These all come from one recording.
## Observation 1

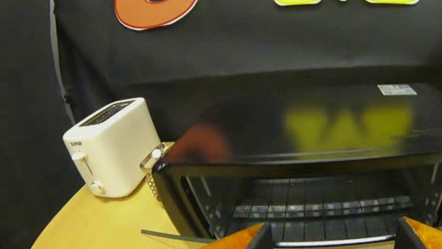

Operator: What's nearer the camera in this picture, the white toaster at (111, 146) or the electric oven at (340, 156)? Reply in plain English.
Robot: The electric oven is nearer the lens.
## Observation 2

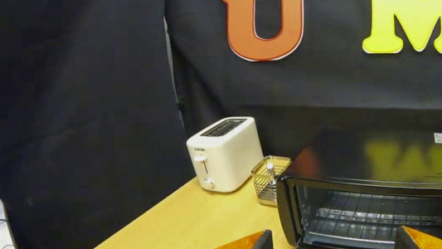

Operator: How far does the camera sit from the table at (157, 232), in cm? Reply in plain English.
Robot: That's 55.0 cm.
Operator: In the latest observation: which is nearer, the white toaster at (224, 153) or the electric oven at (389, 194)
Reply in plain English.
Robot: The nearer one is the electric oven.
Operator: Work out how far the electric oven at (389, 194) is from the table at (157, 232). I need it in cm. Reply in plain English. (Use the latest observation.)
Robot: It's about 49.2 cm.
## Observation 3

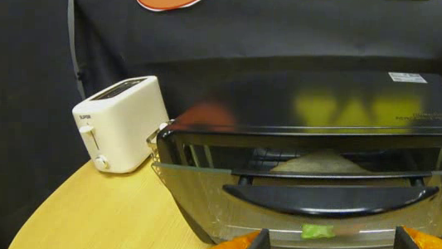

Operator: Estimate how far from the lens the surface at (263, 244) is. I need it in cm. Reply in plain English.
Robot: It's 13.5 cm away.
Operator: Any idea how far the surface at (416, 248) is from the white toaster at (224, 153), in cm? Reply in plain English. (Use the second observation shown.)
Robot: Close to 52.2 cm.
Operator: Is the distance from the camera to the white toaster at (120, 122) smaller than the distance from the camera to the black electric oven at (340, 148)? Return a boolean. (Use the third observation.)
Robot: false
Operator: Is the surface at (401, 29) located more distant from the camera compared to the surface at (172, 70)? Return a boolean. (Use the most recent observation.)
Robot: false
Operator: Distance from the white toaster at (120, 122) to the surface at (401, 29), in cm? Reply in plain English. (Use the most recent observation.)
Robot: About 59.3 cm.
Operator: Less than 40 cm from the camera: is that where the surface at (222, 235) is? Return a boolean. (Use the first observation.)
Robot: true
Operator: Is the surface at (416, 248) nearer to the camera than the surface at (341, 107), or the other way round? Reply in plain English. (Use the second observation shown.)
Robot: Going with the surface at (416, 248).
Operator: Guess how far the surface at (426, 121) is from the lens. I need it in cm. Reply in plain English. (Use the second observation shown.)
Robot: I'd estimate 50.5 cm.
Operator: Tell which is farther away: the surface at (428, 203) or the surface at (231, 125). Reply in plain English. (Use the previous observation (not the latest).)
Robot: That's the surface at (231, 125).
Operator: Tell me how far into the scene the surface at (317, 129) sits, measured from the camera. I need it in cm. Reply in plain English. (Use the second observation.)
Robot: It's about 70.2 cm away.
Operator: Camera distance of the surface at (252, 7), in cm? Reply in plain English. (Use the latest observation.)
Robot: Around 52.6 cm.
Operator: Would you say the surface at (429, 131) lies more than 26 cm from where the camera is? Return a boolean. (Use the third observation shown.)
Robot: false
